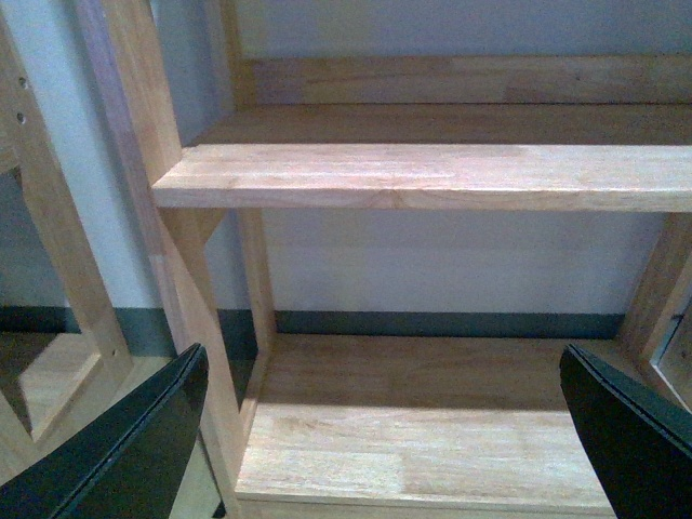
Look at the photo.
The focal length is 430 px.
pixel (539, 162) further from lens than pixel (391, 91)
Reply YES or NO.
NO.

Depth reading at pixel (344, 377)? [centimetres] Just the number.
69.8

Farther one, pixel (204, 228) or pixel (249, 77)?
pixel (249, 77)

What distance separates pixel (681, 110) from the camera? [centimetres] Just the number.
49.8

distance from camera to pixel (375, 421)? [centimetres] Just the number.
62.6

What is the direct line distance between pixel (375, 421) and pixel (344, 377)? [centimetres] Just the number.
9.6

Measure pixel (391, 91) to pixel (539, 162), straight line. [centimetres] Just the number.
25.8

